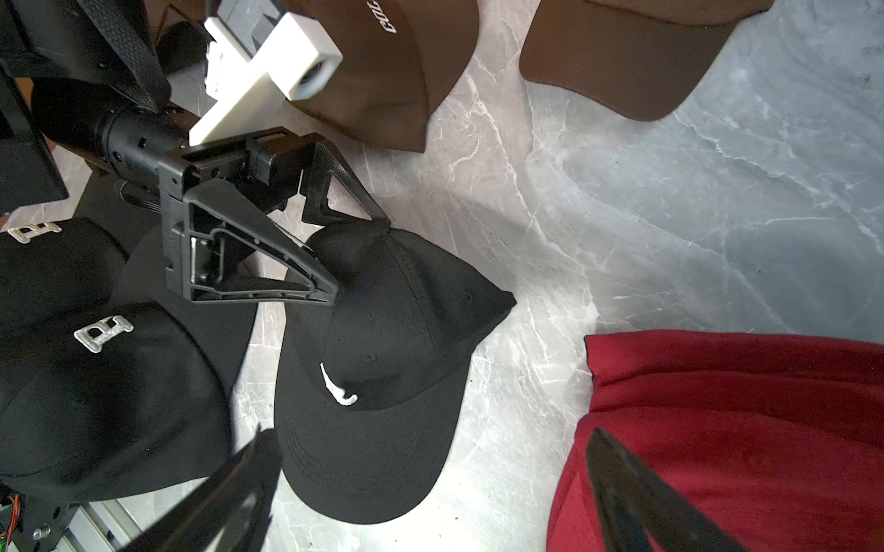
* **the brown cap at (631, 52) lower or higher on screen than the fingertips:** higher
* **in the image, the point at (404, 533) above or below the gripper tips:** below
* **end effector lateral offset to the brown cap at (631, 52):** right: 164 millimetres
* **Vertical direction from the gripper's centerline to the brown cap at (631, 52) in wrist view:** up
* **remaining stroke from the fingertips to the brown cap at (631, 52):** 247 millimetres
